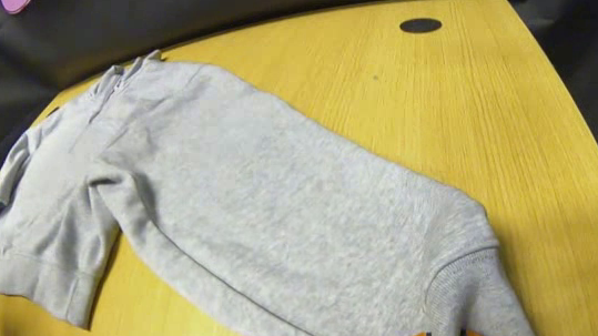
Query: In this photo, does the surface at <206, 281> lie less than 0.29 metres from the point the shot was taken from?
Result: yes
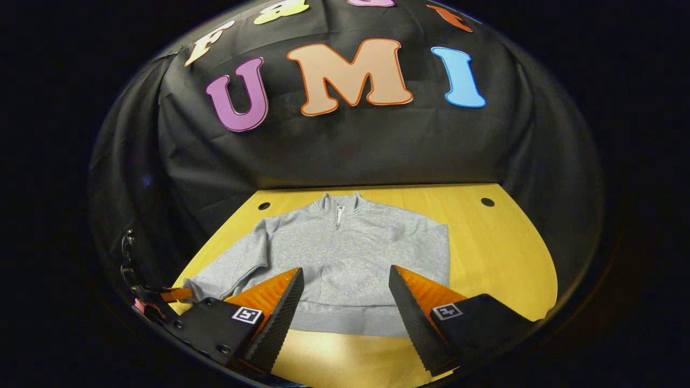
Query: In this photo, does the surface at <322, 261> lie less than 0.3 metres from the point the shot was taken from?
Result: no
